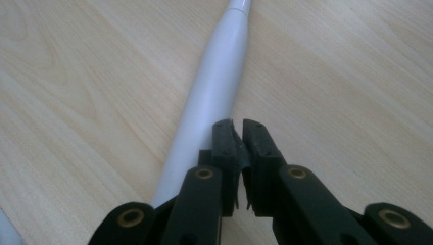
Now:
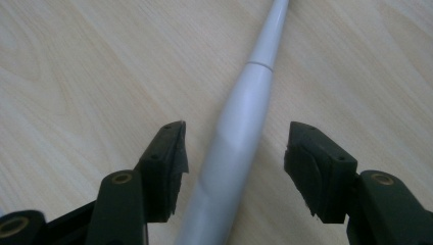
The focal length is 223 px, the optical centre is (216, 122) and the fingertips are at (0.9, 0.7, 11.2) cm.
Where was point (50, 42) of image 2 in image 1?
[40, 9]
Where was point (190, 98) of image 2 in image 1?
[174, 50]
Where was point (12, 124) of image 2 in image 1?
out of view
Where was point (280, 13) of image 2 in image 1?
out of view
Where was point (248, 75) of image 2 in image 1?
[229, 18]
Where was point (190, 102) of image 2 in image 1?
[175, 53]
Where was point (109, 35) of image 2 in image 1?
[98, 2]
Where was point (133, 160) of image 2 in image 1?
[120, 106]
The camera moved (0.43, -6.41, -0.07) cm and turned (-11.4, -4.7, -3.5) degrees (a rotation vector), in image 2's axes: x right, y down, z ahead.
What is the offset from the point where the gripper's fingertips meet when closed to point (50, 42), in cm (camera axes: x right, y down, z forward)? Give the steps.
In image 1: (40, 9)
Lens distortion: small
Without the rotation = (40, 9) rotated by (11.4, 4.7, 3.5) degrees = (56, -56)
Shift in y = -56 - 42 = -98 px
Pixels from centre = -56 - 122 = -178 px
Depth = (focal length × move down - pixels from centre × move ahead) / shift = (223 × (-6.41) - (-178) × (-0.07)) / (-98) = (-1429.43 - 12.46) / (-98) = -1441.89 / (-98) = 14.7 cm
Right of the camera ≈ -11.1 cm
Down from the camera ≈ -5.3 cm
From the fingertips = (right, down, depth) - fingertips = (-11.1, -5.3, 14.7) - (0.9, 0.7, 11.2) = (-12.0, -6.0, 3.5) cm
Between the fingers? no
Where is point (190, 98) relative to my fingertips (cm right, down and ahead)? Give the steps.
In image 1: (174, 50)
Lens distortion: small
Without the rotation = (174, 50) rotated by (11.4, 4.7, 3.5) degrees = (196, -4)
Shift in y = -4 - 98 = -102 px
Pixels from centre = -4 - 122 = -126 px
Depth = (focal length × move down - pixels from centre × move ahead) / shift = (223 × (-6.41) - (-126) × (-0.07)) / (-102) = (-1429.43 - 8.82) / (-102) = -1438.25 / (-102) = 14.1 cm
Right of the camera = (x - centre x) × depth / focal length = (190 - 216) × 14.1 / 223 = -1.6 cm
Down from the camera = (y - centre y) × depth / focal length = (98 - 122) × 14.1 / 223 = -1.5 cm
From the fingertips = (right, down, depth) - fingertips = (-1.6, -1.5, 14.1) - (0.9, 0.7, 11.2) = (-2.5, -2.2, 2.9) cm
Between the fingers? no
